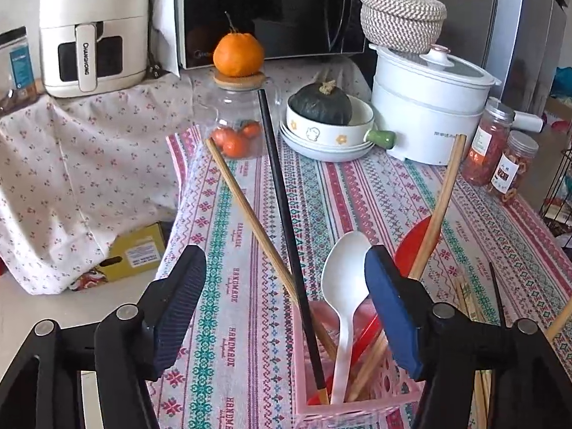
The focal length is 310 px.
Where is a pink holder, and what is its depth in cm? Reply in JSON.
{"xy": [383, 390], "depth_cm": 17.5}
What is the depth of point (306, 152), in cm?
50.3
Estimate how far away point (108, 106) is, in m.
0.514
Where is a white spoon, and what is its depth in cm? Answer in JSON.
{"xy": [344, 289], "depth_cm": 18.3}
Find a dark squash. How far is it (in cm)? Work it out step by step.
Location: (319, 102)
Edges: (288, 102), (351, 102)
Size in pixels = 351 - 288 = 63 px
Actual size ~ 10.7 cm
Distance = focal length * actual size / size in pixels = 310 * 10.7 / 63 = 52.7 cm
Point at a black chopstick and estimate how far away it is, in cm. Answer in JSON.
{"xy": [289, 237], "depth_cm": 17.0}
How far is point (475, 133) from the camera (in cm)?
48.5
